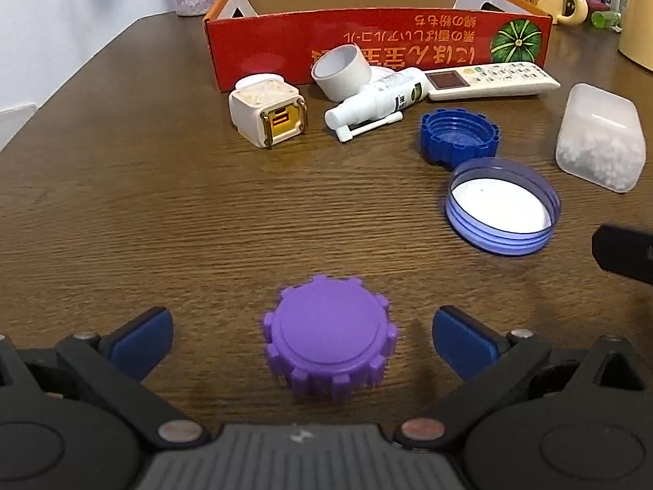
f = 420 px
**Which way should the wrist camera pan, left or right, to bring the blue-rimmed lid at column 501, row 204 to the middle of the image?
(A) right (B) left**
A

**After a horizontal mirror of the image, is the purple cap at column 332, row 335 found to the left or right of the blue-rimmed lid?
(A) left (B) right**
B

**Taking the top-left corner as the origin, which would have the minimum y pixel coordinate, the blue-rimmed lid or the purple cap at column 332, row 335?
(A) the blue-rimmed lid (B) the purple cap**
A

